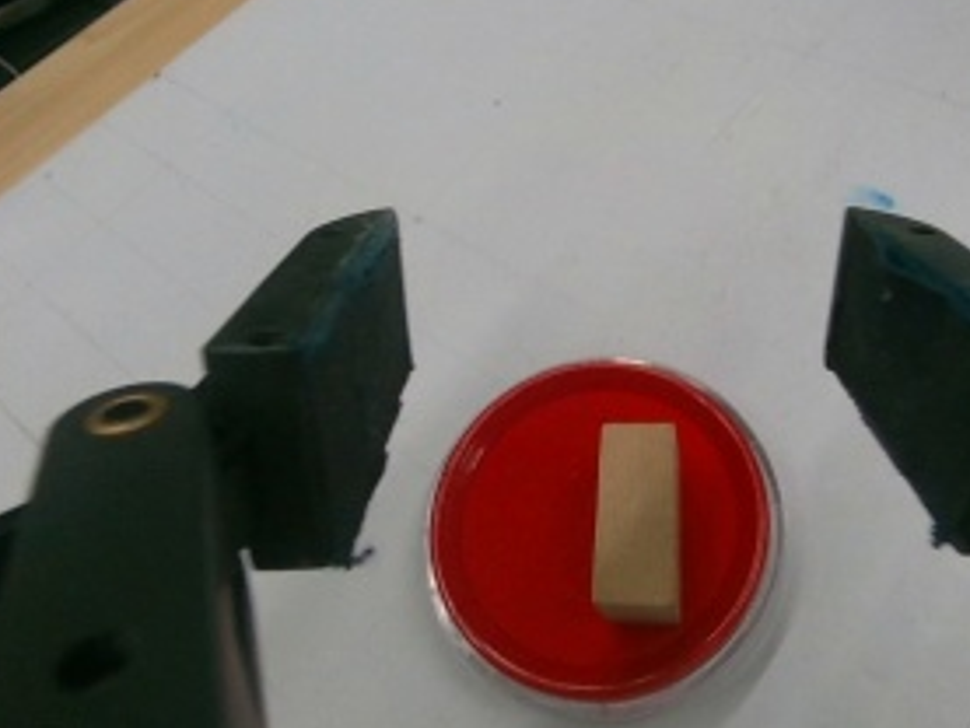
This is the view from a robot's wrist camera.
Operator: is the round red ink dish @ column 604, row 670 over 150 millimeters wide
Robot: Nope.
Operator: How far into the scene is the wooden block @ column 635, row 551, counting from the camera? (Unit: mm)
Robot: The wooden block @ column 635, row 551 sits about 140 millimeters away.
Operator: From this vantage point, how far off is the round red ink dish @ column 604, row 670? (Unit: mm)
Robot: The depth is 153 millimeters.
